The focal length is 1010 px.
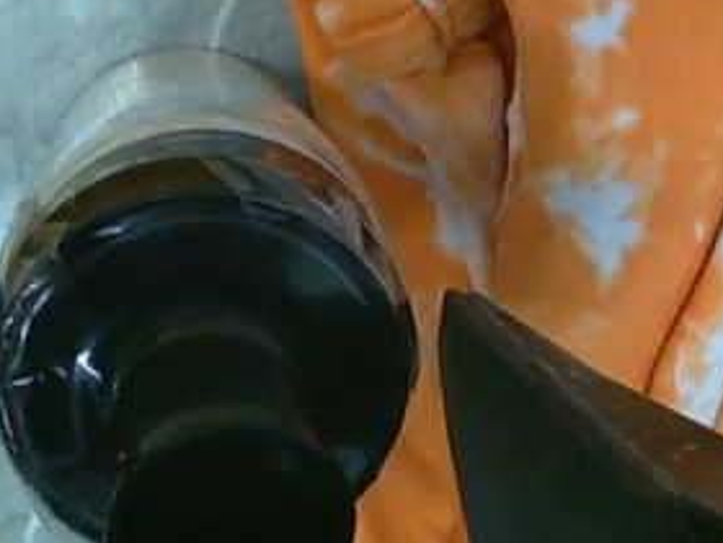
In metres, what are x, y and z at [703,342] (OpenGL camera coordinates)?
(0.071, -0.014, -0.224)

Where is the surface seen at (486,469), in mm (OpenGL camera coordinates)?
(15, -23, -125)

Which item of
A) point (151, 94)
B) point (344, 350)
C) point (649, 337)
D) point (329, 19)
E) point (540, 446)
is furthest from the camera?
point (649, 337)

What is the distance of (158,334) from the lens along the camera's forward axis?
115 mm

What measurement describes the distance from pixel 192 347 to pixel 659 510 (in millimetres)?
53

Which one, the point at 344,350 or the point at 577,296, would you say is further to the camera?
the point at 577,296

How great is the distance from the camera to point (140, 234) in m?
0.119

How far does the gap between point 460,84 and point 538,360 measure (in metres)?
0.110

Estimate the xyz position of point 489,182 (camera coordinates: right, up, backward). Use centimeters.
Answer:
(2.7, 1.9, -22.0)

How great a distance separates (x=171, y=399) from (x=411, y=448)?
15.4 centimetres

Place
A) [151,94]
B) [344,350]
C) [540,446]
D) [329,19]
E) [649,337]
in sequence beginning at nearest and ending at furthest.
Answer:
[540,446] < [344,350] < [151,94] < [329,19] < [649,337]

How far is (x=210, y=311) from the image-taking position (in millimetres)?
118

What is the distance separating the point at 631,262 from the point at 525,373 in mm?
102

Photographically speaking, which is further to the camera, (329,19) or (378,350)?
(329,19)

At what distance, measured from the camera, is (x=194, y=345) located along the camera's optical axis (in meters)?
0.112

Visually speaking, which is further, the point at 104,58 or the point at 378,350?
the point at 104,58

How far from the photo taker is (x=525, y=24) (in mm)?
178

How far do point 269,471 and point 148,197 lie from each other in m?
0.040

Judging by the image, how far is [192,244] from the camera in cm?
12.0

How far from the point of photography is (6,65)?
0.216 m

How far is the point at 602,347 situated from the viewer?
21.3cm

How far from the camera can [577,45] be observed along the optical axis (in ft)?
0.591

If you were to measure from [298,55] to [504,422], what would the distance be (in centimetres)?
13.3
